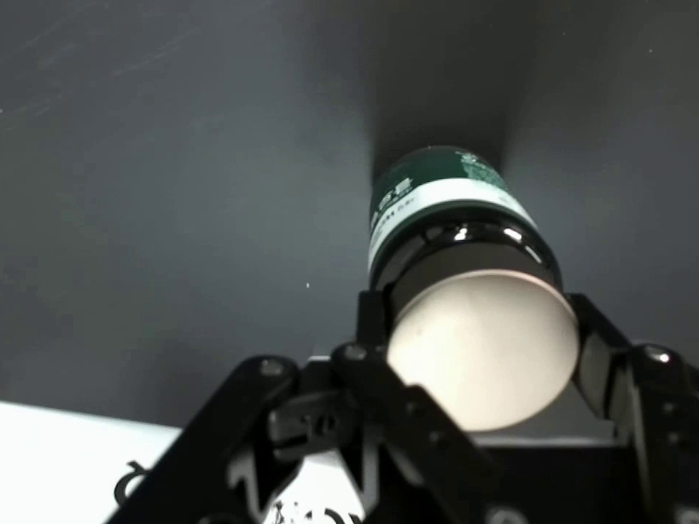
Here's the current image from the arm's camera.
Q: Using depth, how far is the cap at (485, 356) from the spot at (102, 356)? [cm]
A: I get 26cm.
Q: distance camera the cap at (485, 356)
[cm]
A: Approximately 15cm.
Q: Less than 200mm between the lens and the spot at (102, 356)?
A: nope
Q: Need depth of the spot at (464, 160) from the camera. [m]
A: The spot at (464, 160) sits about 0.23m away.
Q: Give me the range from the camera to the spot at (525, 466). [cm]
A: Its depth is about 9cm.
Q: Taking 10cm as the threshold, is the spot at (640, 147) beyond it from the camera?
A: yep
